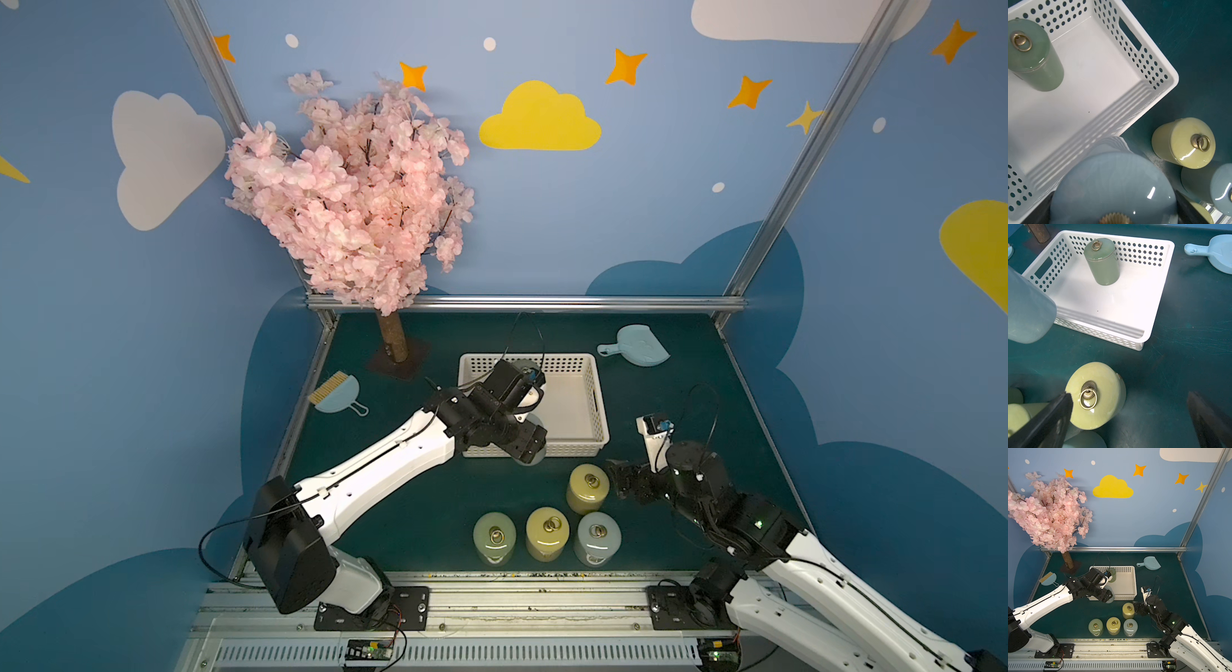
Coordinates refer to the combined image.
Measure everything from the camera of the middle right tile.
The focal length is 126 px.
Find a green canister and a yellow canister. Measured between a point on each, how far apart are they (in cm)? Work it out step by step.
Green canister: pixel (1103, 264), depth ≈ 31.7 cm
Yellow canister: pixel (1096, 394), depth ≈ 17.1 cm
Offset in the image plane ≈ 23.7 cm
Depth offset = 31.7 - 17.1 = 14.6 cm
Straight-line distance = √(offset in the image plane² + depth offset²) = √(23.7² + 14.6²) = 27.8 cm
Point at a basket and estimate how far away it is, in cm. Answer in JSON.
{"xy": [1103, 334], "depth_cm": 26.4}
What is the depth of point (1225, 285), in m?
0.35
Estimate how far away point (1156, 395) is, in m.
0.25
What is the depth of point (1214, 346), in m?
0.28
